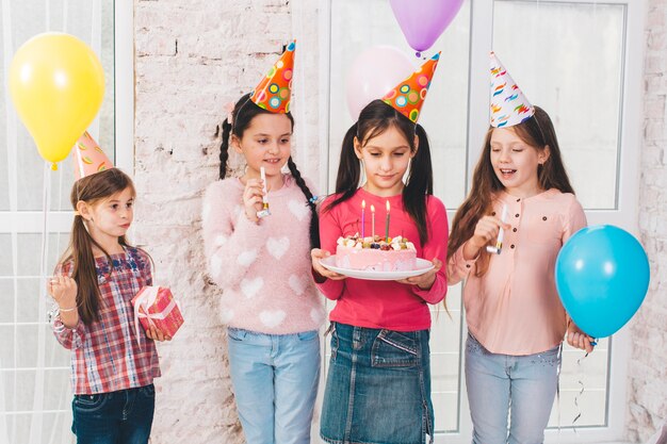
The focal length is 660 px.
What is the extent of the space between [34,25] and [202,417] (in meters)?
1.31

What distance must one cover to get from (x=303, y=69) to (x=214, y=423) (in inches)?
46.2

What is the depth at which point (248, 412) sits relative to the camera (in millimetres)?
1843

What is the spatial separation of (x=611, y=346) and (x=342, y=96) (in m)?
1.37

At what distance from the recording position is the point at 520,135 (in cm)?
182

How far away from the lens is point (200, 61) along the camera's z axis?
2066 millimetres

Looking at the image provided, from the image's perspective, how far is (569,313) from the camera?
1695 mm

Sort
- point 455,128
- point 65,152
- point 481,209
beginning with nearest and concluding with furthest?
point 65,152, point 481,209, point 455,128

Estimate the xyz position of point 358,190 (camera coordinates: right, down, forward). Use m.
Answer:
(0.07, -0.09, 1.81)

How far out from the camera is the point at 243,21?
207cm

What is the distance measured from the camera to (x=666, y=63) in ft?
7.56

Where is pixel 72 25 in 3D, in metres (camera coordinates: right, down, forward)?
(-0.77, -0.58, 1.97)

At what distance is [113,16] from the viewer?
6.71 feet

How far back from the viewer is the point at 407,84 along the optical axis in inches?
66.3

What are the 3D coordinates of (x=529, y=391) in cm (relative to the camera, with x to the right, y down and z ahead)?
(53, 46, 180)

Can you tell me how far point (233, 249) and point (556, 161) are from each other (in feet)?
3.06

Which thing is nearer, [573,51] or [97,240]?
[97,240]

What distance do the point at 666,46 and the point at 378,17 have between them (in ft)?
3.31

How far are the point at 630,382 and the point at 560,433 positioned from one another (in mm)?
324

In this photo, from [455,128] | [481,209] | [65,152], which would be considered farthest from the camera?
[455,128]

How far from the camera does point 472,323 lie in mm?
1891

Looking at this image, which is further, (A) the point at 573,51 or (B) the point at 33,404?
(A) the point at 573,51

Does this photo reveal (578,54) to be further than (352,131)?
Yes
